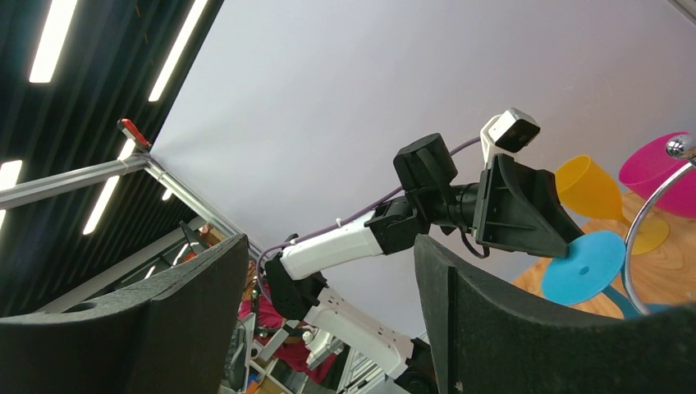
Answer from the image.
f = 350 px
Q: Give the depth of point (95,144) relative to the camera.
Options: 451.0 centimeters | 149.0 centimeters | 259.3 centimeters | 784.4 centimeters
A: 259.3 centimeters
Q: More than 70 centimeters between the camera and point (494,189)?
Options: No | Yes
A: No
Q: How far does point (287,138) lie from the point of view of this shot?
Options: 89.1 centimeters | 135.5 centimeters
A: 89.1 centimeters
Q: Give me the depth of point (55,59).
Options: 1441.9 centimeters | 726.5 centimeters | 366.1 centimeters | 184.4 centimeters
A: 184.4 centimeters
